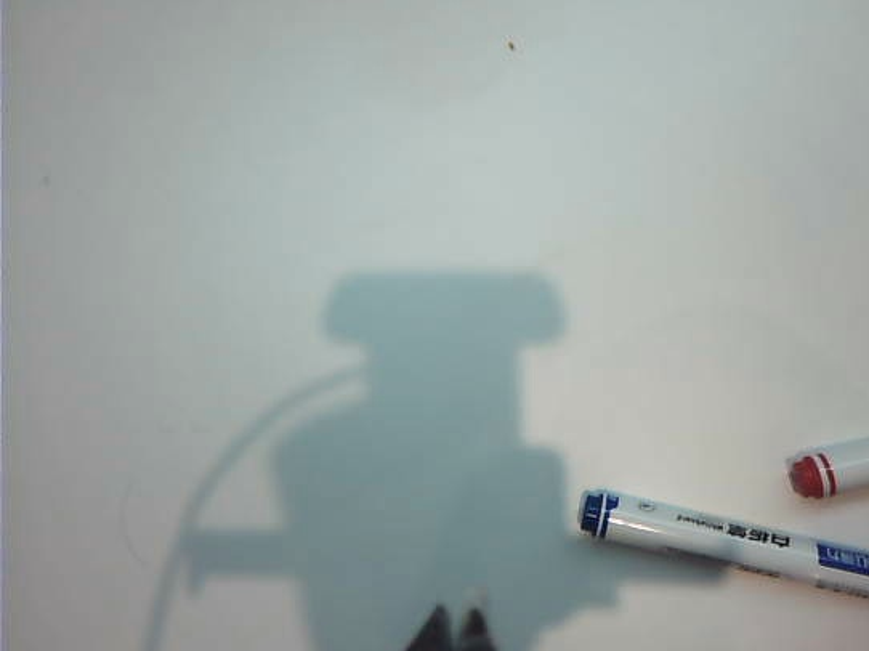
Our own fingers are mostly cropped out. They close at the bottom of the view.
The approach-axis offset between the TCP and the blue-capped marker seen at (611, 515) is 12.8 centimetres.
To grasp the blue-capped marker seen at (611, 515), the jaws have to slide right.
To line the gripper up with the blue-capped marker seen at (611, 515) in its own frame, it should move 3.7 centimetres to the right and 9.5 centimetres down.
